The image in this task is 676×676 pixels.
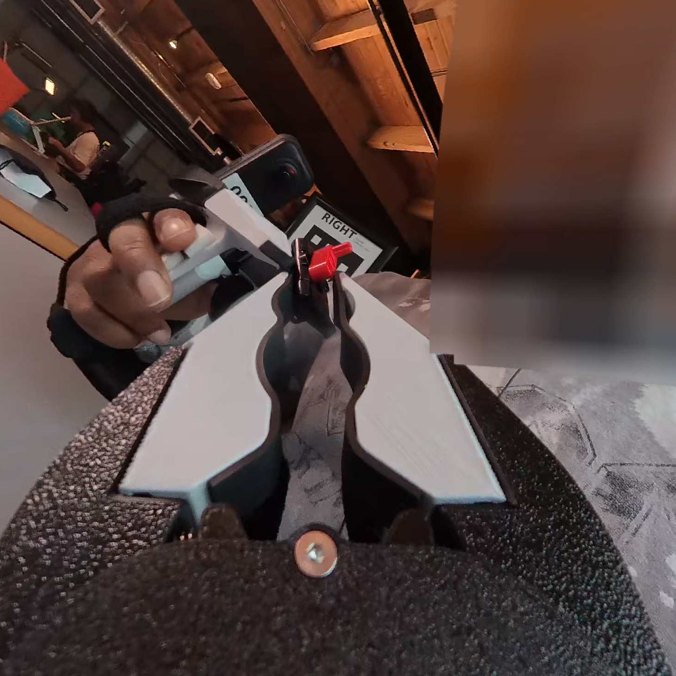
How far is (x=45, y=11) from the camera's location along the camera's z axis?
4.18 metres

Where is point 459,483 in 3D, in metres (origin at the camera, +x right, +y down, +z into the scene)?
(0.021, 0.025, 0.068)

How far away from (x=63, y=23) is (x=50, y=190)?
6.05 metres

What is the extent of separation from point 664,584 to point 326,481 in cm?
18.8

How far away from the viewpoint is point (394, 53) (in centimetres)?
287.4

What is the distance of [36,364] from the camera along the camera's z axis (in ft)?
0.93

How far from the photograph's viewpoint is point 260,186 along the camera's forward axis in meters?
0.27

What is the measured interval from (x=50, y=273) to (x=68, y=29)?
6391mm

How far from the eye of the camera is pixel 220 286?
224 millimetres

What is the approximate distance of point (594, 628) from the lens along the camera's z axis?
53mm

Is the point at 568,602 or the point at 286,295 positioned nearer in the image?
the point at 568,602

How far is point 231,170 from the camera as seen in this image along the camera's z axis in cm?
25.5

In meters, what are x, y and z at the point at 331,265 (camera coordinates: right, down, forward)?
(-0.004, -0.029, 0.143)

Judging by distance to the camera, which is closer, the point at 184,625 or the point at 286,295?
the point at 184,625

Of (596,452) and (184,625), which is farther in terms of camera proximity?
(596,452)

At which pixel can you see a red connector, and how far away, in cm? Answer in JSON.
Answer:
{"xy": [324, 262], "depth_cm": 14.2}

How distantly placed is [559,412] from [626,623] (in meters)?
0.23

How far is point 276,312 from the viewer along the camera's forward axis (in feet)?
0.36
